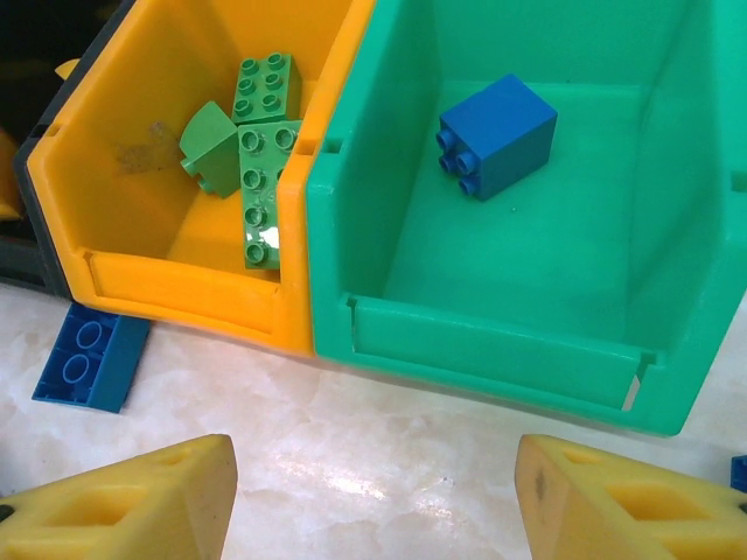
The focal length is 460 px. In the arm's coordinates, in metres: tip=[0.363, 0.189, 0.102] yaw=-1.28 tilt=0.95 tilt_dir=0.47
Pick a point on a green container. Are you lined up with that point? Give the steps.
Green container: pixel (579, 292)
Where the gripper would land if lowered vertically: (434, 486)
Error right in the image ≈ 0.065 m
Error up in the image ≈ 0.071 m
Image right, in the arm's axes = (cos(yaw), sin(yaw)) = (cos(-1.28), sin(-1.28)) = (0.287, -0.958)
Image up, in the arm's axes = (-sin(yaw), cos(yaw)) = (0.958, 0.287)
Move = error right × image right + error up × image up = 0.065 × (0.287, -0.958) + 0.071 × (0.958, 0.287) = (0.087, -0.042) m
Target = tip + move = (0.363, 0.189) + (0.087, -0.042) = (0.450, 0.147) m
Distance to move = √(0.087² + (-0.042)²) = 0.097 m
Lined up (within 0.02 m)? 0.097 ≥ 0.02, so no
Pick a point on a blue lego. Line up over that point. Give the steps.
Blue lego: pixel (494, 139)
Where the gripper would land if lowered vertically: (434, 486)
Error right in the image ≈ 0.039 m
Error up in the image ≈ 0.129 m
Image right, in the arm's axes = (cos(yaw), sin(yaw)) = (cos(-1.28), sin(-1.28)) = (0.287, -0.958)
Image up, in the arm's axes = (-sin(yaw), cos(yaw)) = (0.958, 0.287)
Move = error right × image right + error up × image up = 0.039 × (0.287, -0.958) + 0.129 × (0.958, 0.287) = (0.135, 0.000) m
Target = tip + move = (0.363, 0.189) + (0.135, 0.000) = (0.498, 0.189) m
Distance to move = √(0.135² + 0.000²) = 0.135 m
Lined up to begin with (within 0.02 m)? 0.135 ≥ 0.02, so no
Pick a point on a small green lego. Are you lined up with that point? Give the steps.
Small green lego: pixel (269, 86)
Where the gripper would land if lowered vertically: (434, 486)
Error right in the image ≈ -0.074 m
Error up in the image ≈ 0.201 m
Image right, in the arm's axes = (cos(yaw), sin(yaw)) = (cos(-1.28), sin(-1.28)) = (0.287, -0.958)
Image up, in the arm's axes = (-sin(yaw), cos(yaw)) = (0.958, 0.287)
Move = error right × image right + error up × image up = -0.074 × (0.287, -0.958) + 0.201 × (0.958, 0.287) = (0.171, 0.129) m
Target = tip + move = (0.363, 0.189) + (0.171, 0.129) = (0.534, 0.318) m
Distance to move = √(0.171² + 0.129²) = 0.214 m
Lined up (within 0.02 m)? 0.214 ≥ 0.02, so no
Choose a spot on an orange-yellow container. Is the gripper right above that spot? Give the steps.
Orange-yellow container: pixel (148, 245)
Where the gripper would land if lowered vertically: (434, 486)
Error right in the image ≈ -0.133 m
Error up in the image ≈ 0.112 m
Image right, in the arm's axes = (cos(yaw), sin(yaw)) = (cos(-1.28), sin(-1.28)) = (0.287, -0.958)
Image up, in the arm's axes = (-sin(yaw), cos(yaw)) = (0.958, 0.287)
Move = error right × image right + error up × image up = -0.133 × (0.287, -0.958) + 0.112 × (0.958, 0.287) = (0.069, 0.160) m
Target = tip + move = (0.363, 0.189) + (0.069, 0.160) = (0.432, 0.349) m
Distance to move = √(0.069² + 0.160²) = 0.174 m
Lined up (within 0.02 m)? 0.174 ≥ 0.02, so no
